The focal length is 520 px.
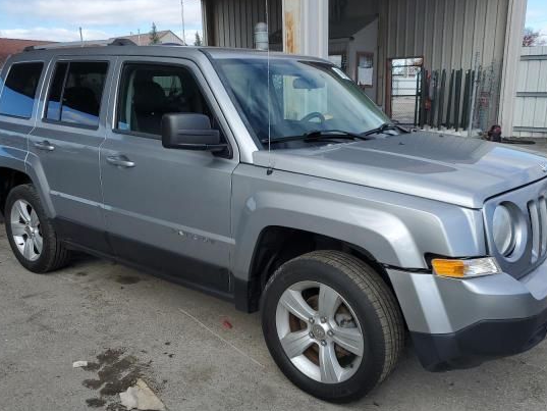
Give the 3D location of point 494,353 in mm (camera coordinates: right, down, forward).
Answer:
(1034, 691, 2410)

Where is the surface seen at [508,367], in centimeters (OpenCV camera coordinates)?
(147, 101, 321)

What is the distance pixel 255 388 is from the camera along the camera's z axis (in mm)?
3027

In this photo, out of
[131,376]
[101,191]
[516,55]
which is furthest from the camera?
[516,55]

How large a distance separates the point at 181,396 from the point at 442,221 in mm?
1750

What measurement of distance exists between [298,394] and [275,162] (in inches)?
52.2

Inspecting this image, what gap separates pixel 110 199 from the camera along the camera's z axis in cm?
382

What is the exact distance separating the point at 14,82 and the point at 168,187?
2416 millimetres

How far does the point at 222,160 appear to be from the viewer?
3.13 m

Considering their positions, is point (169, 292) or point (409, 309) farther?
point (169, 292)

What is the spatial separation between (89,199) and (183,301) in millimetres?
1092

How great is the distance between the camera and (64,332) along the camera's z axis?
372cm

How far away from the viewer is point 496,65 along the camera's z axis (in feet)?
47.7

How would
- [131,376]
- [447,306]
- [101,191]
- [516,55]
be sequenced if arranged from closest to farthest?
[447,306]
[131,376]
[101,191]
[516,55]

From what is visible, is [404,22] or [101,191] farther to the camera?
[404,22]

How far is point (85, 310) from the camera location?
409 centimetres

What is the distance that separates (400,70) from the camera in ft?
92.7

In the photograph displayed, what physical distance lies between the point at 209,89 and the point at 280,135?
0.52 metres

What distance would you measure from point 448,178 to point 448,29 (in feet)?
47.5

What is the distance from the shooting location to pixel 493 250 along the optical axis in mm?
2367

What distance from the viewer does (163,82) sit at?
3569 mm

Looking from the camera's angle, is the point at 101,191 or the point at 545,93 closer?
the point at 101,191

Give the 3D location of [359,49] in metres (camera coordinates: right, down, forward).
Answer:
(2.62, -4.76, 15.90)
